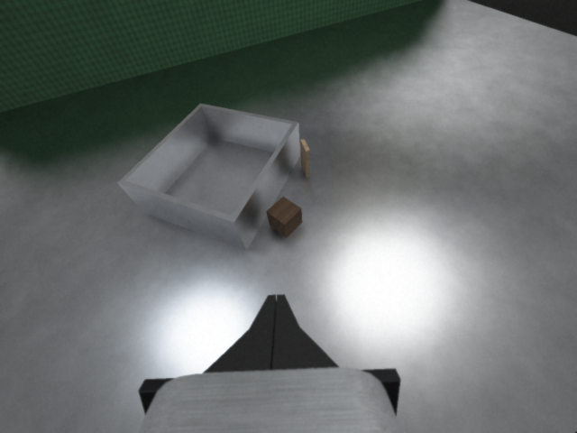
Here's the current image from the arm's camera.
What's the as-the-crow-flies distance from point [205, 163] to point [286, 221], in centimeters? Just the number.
23

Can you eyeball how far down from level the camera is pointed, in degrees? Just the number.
54

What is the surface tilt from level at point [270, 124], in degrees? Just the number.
89

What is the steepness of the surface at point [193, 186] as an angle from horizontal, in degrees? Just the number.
0

